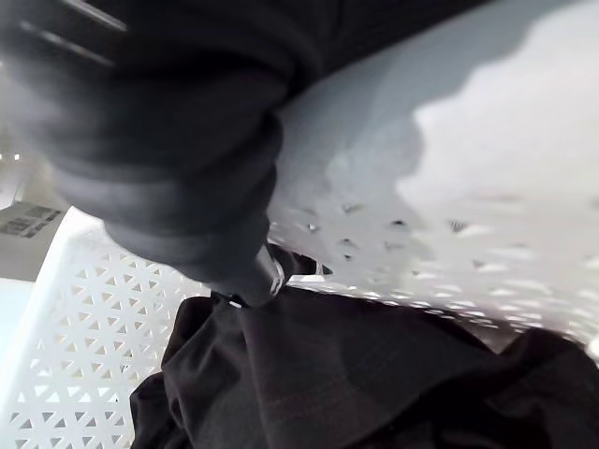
**Question:** Depth estimate for point x=255, y=130, please. A rough figure will do. Write numbers in words.
**Answer:** seven centimetres

**Question:** Find the distance between point x=101, y=216 and point x=255, y=130. A rough figure will do. Write numbers in words.
**Answer:** five centimetres

**Question:** distance from camera to point x=79, y=164? A rough figure will do. Write numbers in words.
**Answer:** seven centimetres

**Question:** Tell me the distance from the viewpoint to point x=232, y=124. A rough figure will do. Write numbers in words.
**Answer:** six centimetres

**Question:** I want to know how far point x=313, y=150 is from the camera. A rough figure will do. Write numbers in words.
**Answer:** eight centimetres

**Question:** Has point x=139, y=200 got more than 3 centimetres of space between it and the camera? Reply YES or NO.
**Answer:** YES

**Question:** How far does the camera sit from point x=101, y=216? A rough figure will do. Write numbers in words.
**Answer:** eight centimetres

**Question:** Distance, point x=79, y=164 to point x=313, y=150? A rough figure will do. Write numbers in words.
**Answer:** five centimetres

